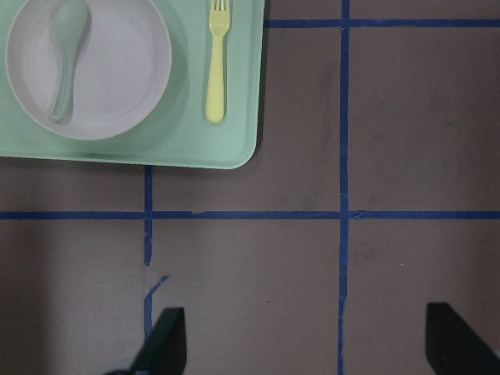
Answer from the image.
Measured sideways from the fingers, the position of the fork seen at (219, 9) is 81 mm to the left.
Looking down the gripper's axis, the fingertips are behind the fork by 347 mm.
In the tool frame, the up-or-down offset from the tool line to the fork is 222 mm up.
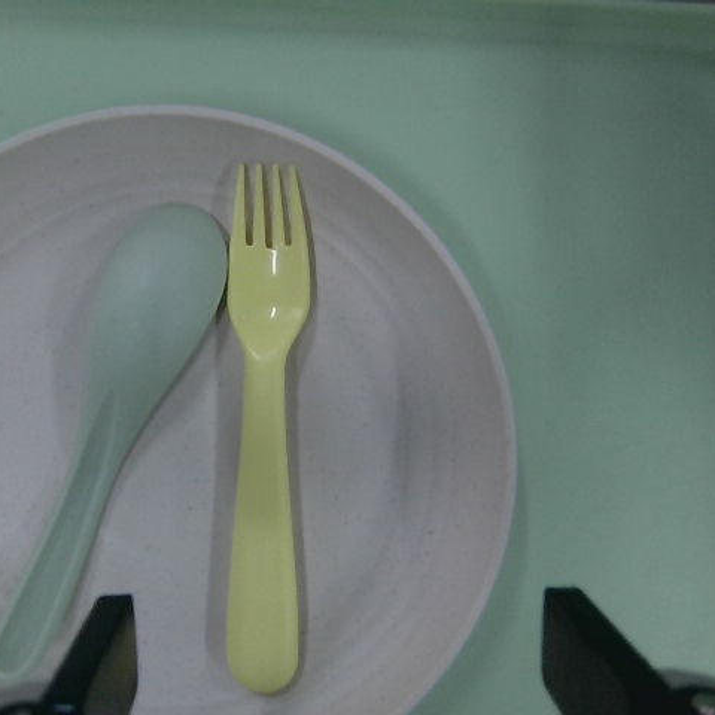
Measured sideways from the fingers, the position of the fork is 17 mm to the left.
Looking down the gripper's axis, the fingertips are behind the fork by 56 mm.
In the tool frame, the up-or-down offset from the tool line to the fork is 80 mm up.
